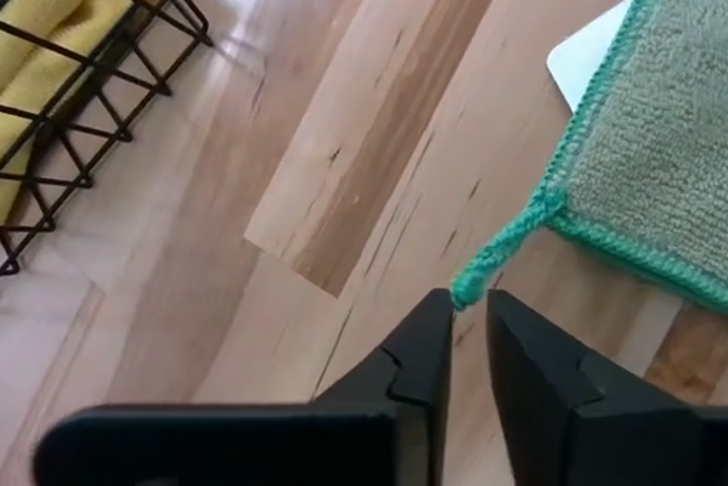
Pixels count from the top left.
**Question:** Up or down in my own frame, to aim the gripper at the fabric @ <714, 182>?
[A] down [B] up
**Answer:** B

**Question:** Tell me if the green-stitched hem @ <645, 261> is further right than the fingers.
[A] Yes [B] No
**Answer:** A

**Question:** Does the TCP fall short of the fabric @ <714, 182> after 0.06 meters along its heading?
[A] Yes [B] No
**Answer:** B

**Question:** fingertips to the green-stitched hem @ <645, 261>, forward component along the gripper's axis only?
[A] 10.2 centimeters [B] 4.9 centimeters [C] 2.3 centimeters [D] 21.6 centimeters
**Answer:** C

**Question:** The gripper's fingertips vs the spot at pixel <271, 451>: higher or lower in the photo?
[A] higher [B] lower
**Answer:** A

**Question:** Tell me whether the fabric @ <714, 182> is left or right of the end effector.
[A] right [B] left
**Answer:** A

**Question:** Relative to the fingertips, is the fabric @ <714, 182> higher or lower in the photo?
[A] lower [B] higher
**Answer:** B

